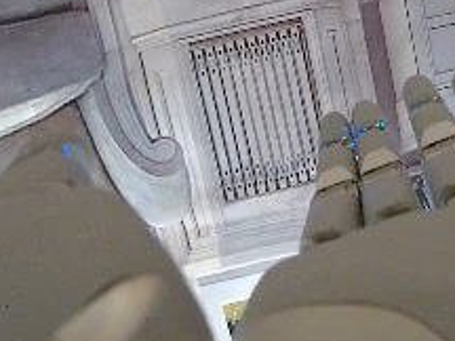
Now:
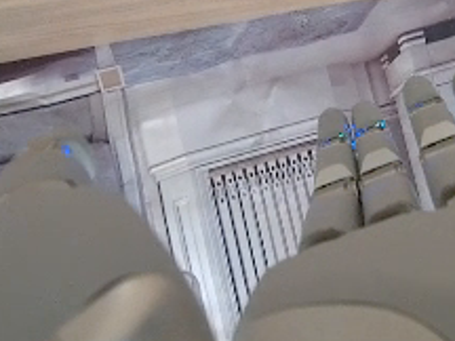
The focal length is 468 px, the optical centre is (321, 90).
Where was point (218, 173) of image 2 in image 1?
[198, 47]
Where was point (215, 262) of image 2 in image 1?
[197, 130]
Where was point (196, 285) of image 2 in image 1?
[179, 148]
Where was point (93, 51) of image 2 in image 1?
out of view
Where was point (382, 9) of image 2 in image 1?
out of view
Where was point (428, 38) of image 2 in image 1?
out of view
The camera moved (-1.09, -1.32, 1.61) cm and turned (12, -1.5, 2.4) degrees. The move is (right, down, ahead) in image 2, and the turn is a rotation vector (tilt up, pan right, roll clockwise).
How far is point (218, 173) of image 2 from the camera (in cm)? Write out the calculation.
Same point in image 1: (198, 47)
Lens distortion: small, but non-square pixels can throw off triangulation
Depth by eye ≈ 54.1 cm
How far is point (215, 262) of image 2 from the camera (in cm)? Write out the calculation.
Same point in image 1: (197, 130)
Lens distortion: small, but non-square pixels can throw off triangulation
Depth by eye ≈ 53.1 cm
